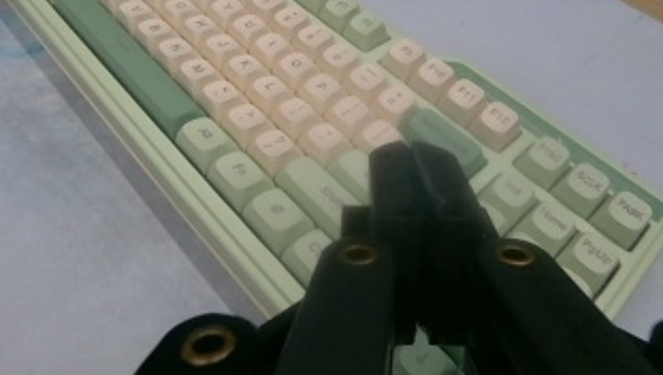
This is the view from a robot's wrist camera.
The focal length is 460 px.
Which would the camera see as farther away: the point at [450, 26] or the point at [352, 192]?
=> The point at [450, 26].
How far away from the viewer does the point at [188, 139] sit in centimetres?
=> 18.8 cm.
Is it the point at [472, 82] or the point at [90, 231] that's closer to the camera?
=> The point at [90, 231].
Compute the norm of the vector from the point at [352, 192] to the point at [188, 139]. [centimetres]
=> 6.9 cm.
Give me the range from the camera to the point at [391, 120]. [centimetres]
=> 20.3 cm.
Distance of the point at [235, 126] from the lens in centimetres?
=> 19.4 cm.
